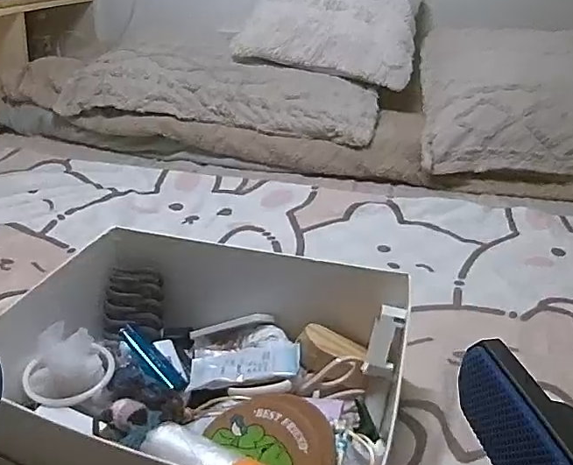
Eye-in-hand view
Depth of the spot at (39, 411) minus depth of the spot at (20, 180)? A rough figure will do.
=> -20 inches
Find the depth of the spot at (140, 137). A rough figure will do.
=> 41 inches
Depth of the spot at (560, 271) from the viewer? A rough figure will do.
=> 27 inches
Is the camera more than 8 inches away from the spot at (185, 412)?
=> yes
